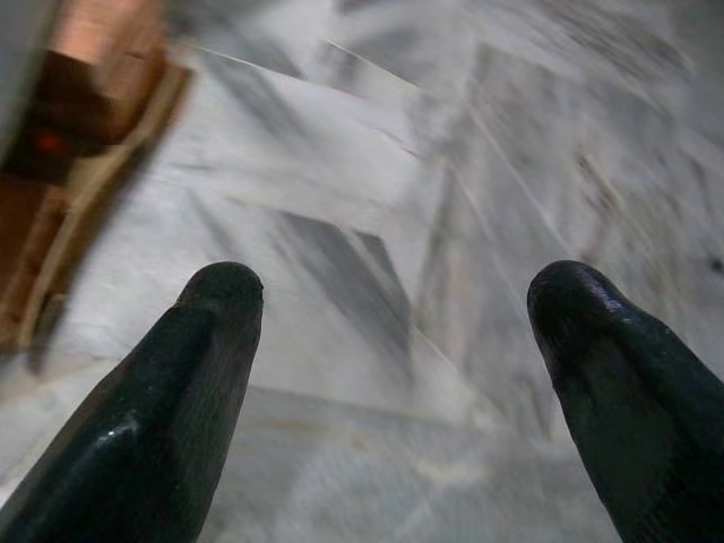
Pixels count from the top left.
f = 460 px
Question: Would you say the surface at (267, 408) is behind the surface at (207, 72), depth-wise, from the camera's view? Write 1 for yes and 0 for no.
Answer: 0

Question: Would you say the surface at (563, 303) is behind the surface at (540, 247), depth-wise, from the camera's view? Write 1 for yes and 0 for no.
Answer: 0

Question: Would you say the surface at (104, 382) is behind the surface at (227, 75), depth-wise, from the camera's view? Write 1 for yes and 0 for no.
Answer: 0

